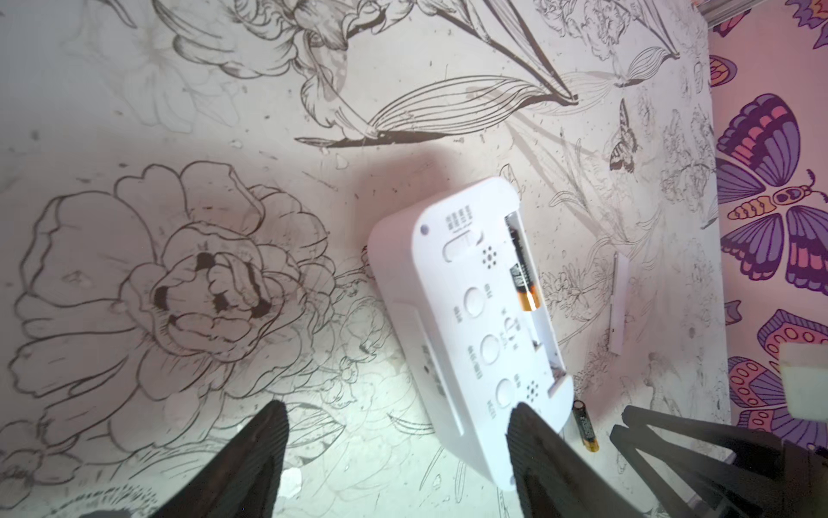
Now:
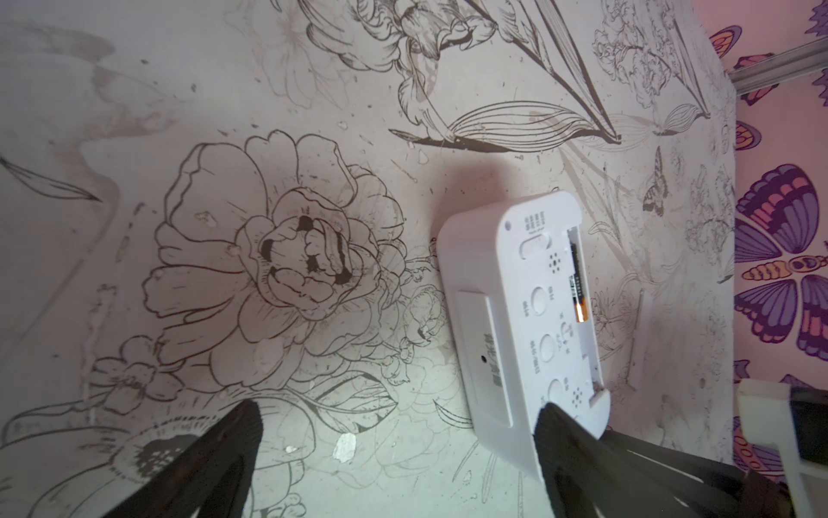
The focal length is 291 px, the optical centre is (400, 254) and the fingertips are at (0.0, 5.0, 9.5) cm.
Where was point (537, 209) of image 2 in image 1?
[461, 204]
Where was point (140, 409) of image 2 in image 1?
[31, 498]
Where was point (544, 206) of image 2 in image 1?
[469, 199]
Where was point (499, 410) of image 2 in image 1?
[449, 419]
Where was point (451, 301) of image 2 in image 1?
[391, 310]
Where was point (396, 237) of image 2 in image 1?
[319, 254]
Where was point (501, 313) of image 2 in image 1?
[431, 324]
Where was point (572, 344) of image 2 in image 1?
[521, 338]
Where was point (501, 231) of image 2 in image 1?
[416, 238]
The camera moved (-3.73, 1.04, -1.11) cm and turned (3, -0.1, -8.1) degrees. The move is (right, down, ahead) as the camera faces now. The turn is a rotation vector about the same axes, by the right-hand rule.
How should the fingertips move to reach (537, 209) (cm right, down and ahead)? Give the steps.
Match in image 1: (461, 204)
Lens distortion: small
Without the rotation = (461, 204) rotated by (-3, 0.1, 8.1) degrees = (466, 229)
Shift in x = 466 − 537 = -71 px
Pixels from centre = 466 − 400 = 66 px
Depth = (focal length × move right − pixels from centre × move ahead) ÷ shift = (291 × (-3.73) − 66 × (-1.11)) ÷ (-71) = (-1085.43 − (-73.26)) ÷ (-71) = -1012.17 ÷ (-71) = 14.3 cm
Right of the camera ≈ 6.9 cm
Down from the camera ≈ -2.1 cm
From the fingertips = (right, down, depth) − fingertips = (6.9, -2.1, 14.3) − (0.0, 5.0, 9.5) = (6.9, -7.1, 4.8) cm
Between the fingers? no
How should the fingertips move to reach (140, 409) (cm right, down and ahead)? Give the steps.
Match in image 1: (31, 498)
Lens distortion: small
Without the rotation = (31, 498) rotated by (-3, 0.1, 8.1) degrees = (-16, 467)
Shift in x = -16 − 140 = -156 px
Pixels from centre = -16 − 400 = -416 px
Depth = (focal length × move right − pixels from centre × move ahead) ÷ shift = (291 × (-3.73) − (-416) × (-1.11)) ÷ (-156) = (-1085.43 − 461.76) ÷ (-156) = -1547.19 ÷ (-156) = 9.9 cm
Right of the camera ≈ -8.9 cm
Down from the camera ≈ 5.0 cm
From the fingertips = (right, down, depth) − fingertips = (-8.9, 5.0, 9.9) − (0.0, 5.0, 9.5) = (-8.9, 0.0, 0.4) cm
Between the fingers? no
